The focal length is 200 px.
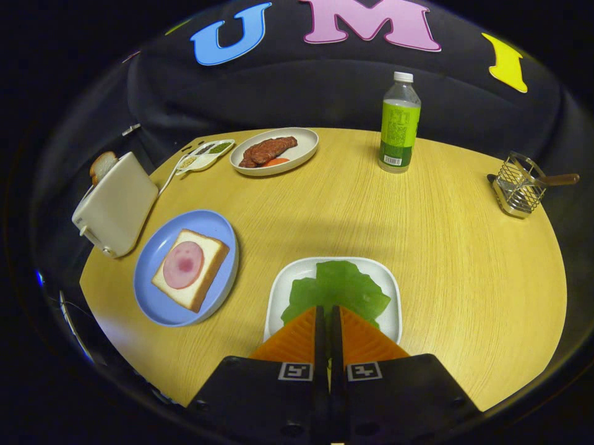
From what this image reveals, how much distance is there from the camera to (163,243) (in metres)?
0.286

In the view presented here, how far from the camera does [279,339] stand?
0.311ft

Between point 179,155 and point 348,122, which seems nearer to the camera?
point 348,122

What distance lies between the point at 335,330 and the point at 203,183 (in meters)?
0.425

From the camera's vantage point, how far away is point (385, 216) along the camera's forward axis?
0.262 metres

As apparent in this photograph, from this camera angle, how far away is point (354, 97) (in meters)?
0.432

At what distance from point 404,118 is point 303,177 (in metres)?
0.207

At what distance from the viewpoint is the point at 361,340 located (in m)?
0.088

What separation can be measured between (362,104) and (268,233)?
1.535 ft

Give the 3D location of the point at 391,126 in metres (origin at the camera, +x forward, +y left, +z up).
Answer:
(0.256, -0.139, 0.175)

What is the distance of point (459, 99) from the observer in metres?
0.302

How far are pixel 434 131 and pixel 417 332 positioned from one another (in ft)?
1.906

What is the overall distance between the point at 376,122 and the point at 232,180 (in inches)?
16.49

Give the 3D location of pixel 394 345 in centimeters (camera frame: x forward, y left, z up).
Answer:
(7.7, -4.7, -7.3)

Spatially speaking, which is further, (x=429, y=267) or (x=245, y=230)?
(x=245, y=230)

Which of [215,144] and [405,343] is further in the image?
[215,144]

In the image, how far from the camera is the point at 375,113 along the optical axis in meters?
0.452

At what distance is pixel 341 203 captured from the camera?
0.295 m

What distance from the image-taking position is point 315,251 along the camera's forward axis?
0.809ft

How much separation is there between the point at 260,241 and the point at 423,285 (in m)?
0.216

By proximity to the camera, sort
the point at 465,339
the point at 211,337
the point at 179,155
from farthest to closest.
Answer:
1. the point at 179,155
2. the point at 211,337
3. the point at 465,339

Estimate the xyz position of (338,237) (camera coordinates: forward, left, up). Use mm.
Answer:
(254, -53, -21)

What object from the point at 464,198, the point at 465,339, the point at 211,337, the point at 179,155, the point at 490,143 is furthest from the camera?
the point at 179,155
